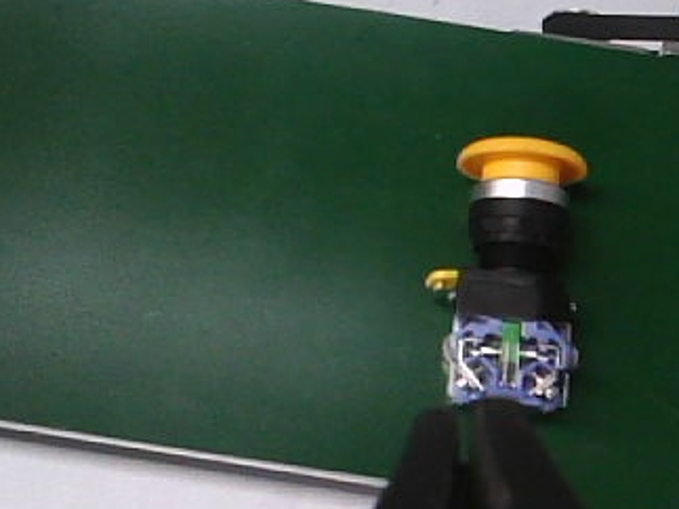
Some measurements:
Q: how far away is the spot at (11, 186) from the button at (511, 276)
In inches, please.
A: 6.1 inches.
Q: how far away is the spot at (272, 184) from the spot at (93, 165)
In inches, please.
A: 2.1 inches.
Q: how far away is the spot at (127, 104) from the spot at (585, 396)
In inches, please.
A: 6.6 inches.
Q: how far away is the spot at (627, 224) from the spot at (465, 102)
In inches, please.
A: 2.5 inches.
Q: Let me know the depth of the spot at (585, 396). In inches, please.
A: 11.7 inches.
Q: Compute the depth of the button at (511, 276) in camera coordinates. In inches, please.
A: 11.4 inches.
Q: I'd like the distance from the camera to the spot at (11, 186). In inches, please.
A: 12.9 inches.
